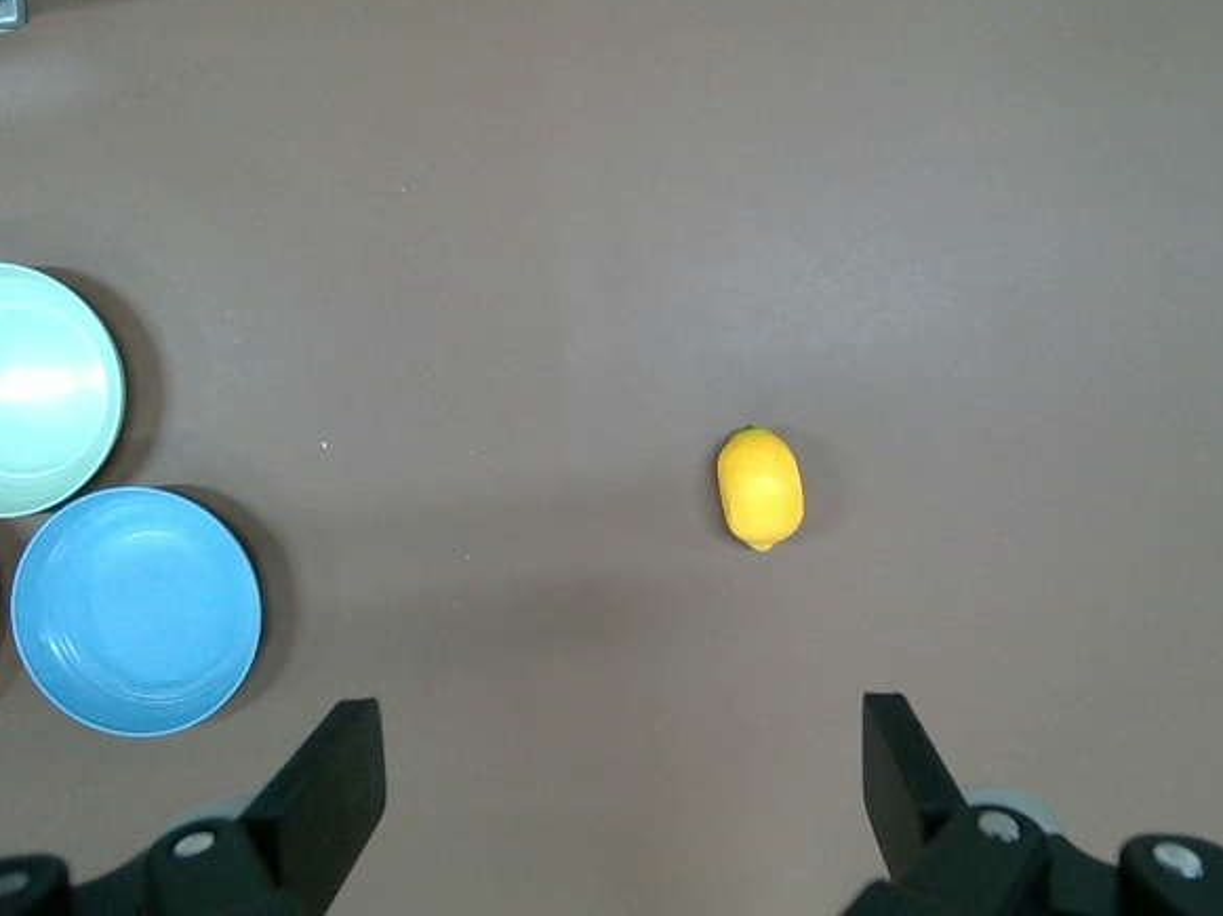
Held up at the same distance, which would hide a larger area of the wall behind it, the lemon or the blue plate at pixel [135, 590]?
The blue plate
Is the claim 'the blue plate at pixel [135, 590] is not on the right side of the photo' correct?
Yes
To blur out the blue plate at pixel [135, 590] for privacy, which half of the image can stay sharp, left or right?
Right
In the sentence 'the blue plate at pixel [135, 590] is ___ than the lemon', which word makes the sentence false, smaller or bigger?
Smaller
